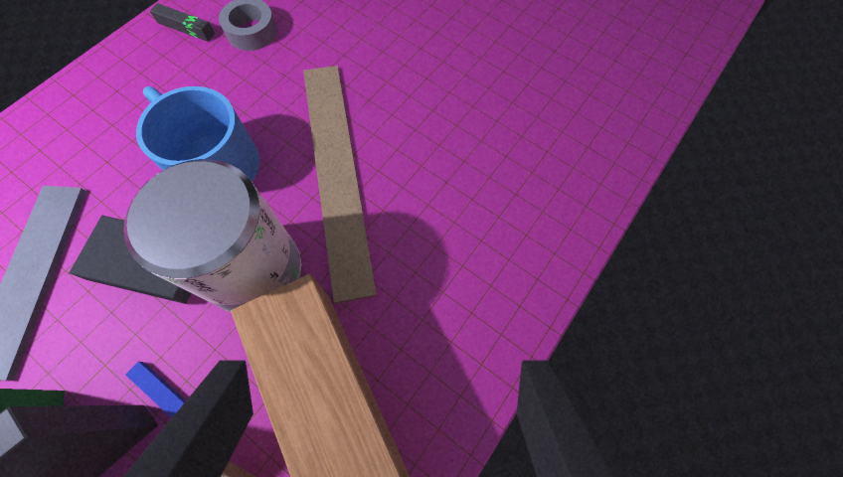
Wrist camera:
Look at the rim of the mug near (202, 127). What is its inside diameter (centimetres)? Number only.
6
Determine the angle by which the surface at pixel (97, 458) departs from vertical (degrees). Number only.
0
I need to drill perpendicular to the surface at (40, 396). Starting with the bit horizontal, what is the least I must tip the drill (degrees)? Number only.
0
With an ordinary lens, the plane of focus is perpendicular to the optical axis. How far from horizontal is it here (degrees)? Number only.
22
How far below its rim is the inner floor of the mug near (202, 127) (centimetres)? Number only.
6
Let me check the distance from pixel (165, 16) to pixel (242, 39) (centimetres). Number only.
8
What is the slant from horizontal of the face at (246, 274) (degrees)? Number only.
90
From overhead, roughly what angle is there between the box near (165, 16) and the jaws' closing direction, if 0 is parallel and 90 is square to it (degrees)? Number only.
23
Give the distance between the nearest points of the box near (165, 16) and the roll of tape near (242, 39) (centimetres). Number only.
1
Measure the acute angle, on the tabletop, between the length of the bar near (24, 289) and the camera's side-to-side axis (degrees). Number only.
87
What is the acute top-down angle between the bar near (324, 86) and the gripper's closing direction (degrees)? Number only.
78
